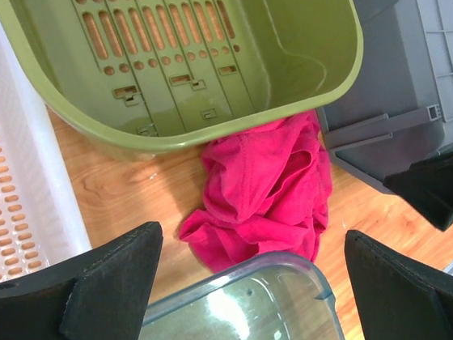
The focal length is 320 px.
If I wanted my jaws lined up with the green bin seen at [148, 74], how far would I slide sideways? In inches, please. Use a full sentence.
With respect to the gripper tips, the lateral displacement of the green bin seen at [148, 74] is 5.0 in left.
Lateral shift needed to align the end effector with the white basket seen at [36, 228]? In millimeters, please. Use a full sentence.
The TCP must translate sideways to align with the white basket seen at [36, 228], by 213 mm left.
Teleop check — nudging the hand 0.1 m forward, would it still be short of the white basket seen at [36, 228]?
no
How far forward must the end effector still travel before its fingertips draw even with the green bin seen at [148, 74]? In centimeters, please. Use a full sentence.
In the pointing direction, the distance still to close between the jaws and the green bin seen at [148, 74] is 25.4 cm.
